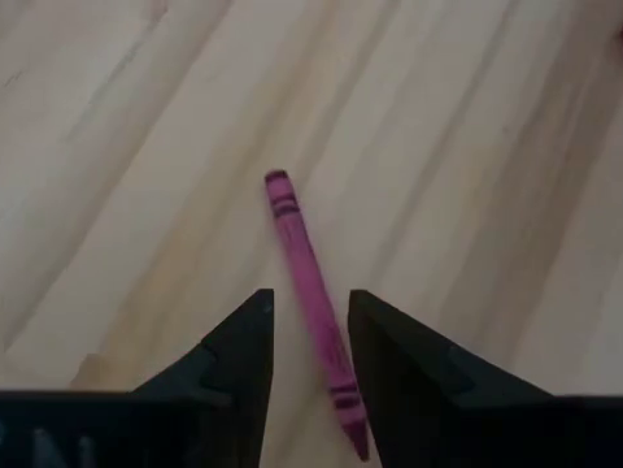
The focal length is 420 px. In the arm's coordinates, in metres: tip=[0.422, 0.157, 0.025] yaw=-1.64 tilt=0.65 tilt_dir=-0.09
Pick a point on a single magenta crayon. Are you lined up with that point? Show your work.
Single magenta crayon: pixel (306, 274)
Going straight down, the gripper lands at: (309, 319)
Gap right in the image: about -0.001 m
Gap up in the image: about 0.013 m
Image right, in the arm's axes = (cos(yaw), sin(yaw)) = (cos(-1.64), sin(-1.64)) = (-0.069, -0.998)
Image up, in the arm's axes = (-sin(yaw), cos(yaw)) = (0.998, -0.069)
Move = gap right * image right + gap up * image up = -0.001 * (-0.069, -0.998) + 0.013 * (0.998, -0.069) = (0.013, 0.000) m
Goal = tip + move = (0.422, 0.157) + (0.013, 0.000) = (0.435, 0.157) m
Distance to move = sqrt(0.013^2 + 0.000^2) = 0.013 m
Lined up (within 0.02 m)? 0.013 < 0.02, so yes
